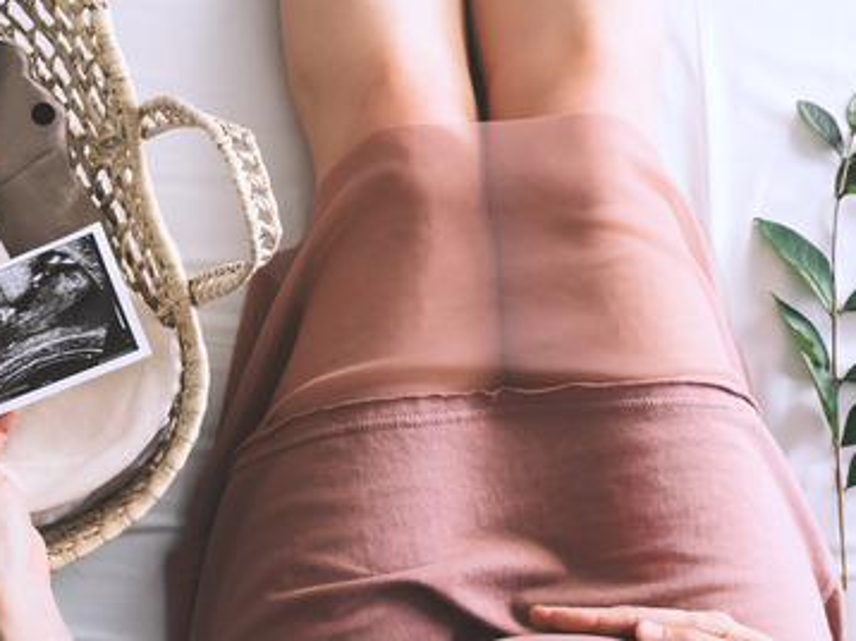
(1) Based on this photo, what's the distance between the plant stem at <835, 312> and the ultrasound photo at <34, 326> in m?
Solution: about 0.493 m
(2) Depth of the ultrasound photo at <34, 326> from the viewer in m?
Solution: about 0.860 m
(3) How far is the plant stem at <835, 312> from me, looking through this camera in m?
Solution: about 1.054 m
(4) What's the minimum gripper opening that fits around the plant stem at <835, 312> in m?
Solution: about 0.003 m
